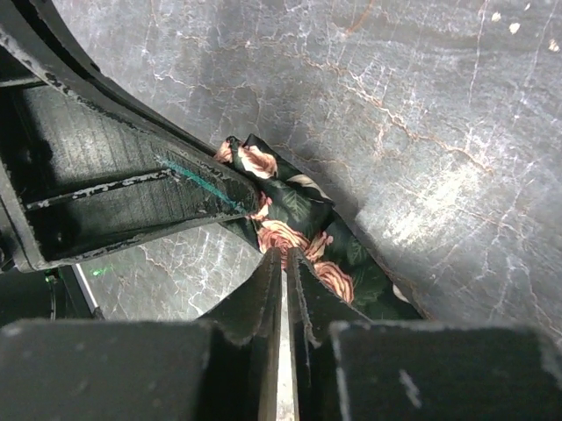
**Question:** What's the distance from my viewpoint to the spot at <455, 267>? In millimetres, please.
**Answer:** About 132 mm.

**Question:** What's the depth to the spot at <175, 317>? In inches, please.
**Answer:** Approximately 9.3 in.

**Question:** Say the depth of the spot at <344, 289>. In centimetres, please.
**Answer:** About 14.1 cm from the camera.

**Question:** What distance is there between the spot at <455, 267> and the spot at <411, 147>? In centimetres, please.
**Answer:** I get 4.6 cm.

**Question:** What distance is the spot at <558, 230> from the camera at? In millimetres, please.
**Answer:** The camera is 113 mm from the spot at <558, 230>.

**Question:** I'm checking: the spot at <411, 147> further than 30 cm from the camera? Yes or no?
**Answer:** No

